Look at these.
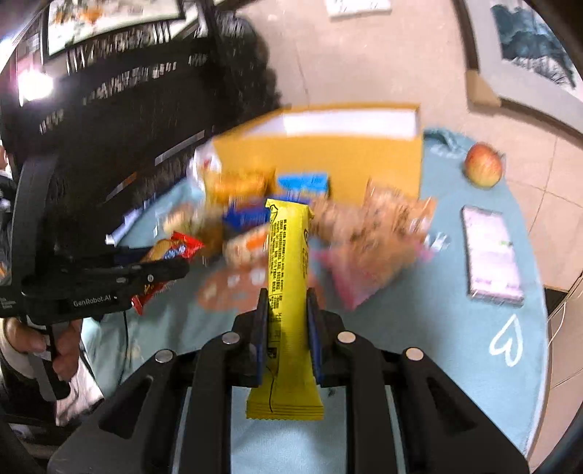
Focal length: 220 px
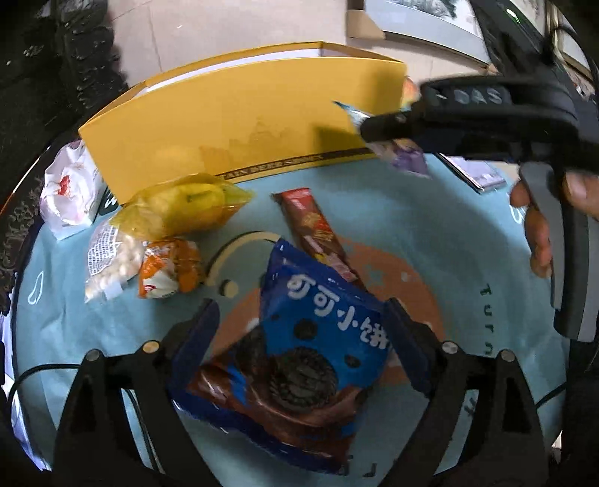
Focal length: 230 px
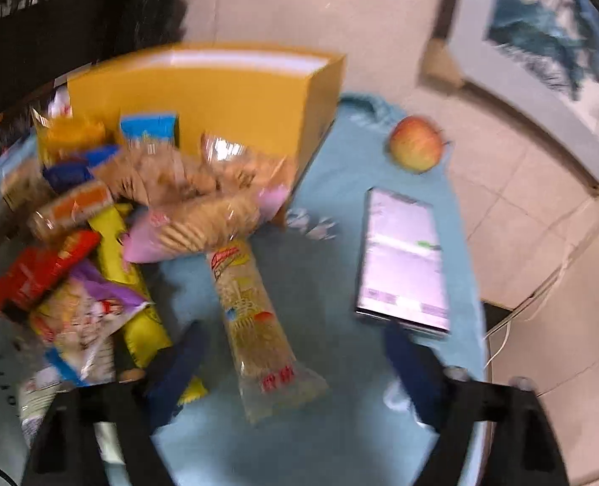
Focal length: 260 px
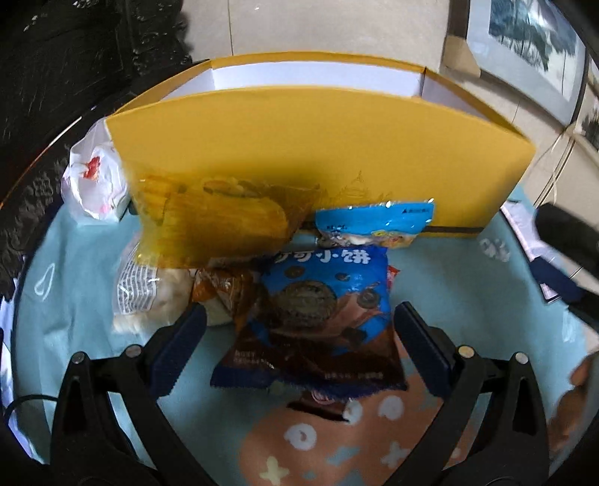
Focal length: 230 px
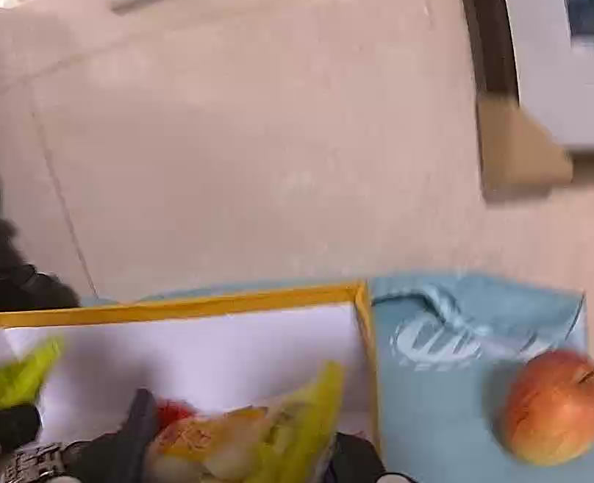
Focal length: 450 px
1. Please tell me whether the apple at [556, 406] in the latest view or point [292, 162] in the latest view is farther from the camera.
Point [292, 162] in the latest view
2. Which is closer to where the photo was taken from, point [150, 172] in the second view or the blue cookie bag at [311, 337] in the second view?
The blue cookie bag at [311, 337] in the second view
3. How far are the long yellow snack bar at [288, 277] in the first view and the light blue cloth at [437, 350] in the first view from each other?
15.5 cm
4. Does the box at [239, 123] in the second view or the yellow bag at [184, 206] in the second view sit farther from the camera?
The box
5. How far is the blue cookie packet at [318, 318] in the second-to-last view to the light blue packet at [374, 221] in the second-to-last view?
6.4 cm
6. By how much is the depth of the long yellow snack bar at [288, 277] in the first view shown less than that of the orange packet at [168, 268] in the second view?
4.2 cm
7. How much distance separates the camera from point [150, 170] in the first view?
43.7 cm
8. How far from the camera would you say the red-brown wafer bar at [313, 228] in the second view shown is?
17.5 cm
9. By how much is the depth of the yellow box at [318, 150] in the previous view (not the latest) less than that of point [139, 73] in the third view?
4.0 cm
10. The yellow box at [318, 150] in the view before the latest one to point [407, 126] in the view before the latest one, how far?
5.4 cm
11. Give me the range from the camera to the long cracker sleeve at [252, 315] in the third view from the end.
13.5 cm
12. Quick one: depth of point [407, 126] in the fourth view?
10.8 cm
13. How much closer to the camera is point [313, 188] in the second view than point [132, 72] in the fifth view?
20.5 cm
